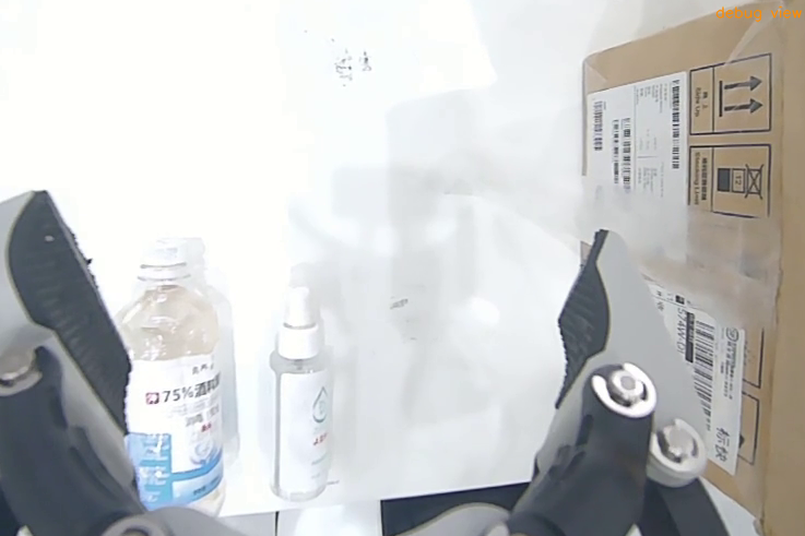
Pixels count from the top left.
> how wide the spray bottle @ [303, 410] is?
approx. 3.7 centimeters
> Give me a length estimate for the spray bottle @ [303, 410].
approx. 15.3 centimeters
